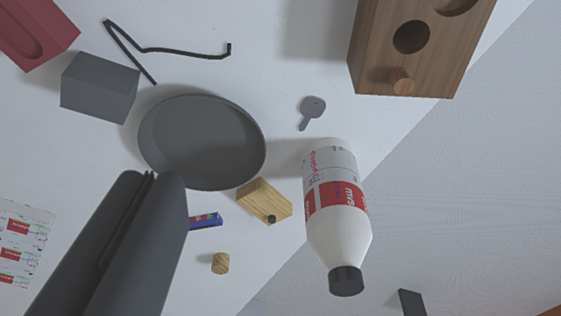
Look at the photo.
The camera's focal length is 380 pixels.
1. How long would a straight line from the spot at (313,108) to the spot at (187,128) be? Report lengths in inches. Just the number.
5
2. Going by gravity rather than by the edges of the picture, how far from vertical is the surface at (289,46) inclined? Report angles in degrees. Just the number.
90
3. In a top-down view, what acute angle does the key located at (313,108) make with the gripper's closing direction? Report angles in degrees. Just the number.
70
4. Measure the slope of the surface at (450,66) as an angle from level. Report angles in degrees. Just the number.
0
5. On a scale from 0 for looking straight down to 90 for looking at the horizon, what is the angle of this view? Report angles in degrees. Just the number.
43
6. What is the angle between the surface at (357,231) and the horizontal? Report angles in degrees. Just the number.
61
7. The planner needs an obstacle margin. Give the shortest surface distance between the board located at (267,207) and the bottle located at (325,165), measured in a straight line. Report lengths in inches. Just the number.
2
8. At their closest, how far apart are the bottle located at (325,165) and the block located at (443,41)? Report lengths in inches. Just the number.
4
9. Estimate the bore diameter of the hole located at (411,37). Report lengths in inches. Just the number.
1
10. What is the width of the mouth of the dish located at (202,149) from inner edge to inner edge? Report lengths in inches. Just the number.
5
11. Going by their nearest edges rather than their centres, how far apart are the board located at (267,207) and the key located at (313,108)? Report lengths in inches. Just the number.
3
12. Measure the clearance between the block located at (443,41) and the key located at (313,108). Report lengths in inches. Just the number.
2
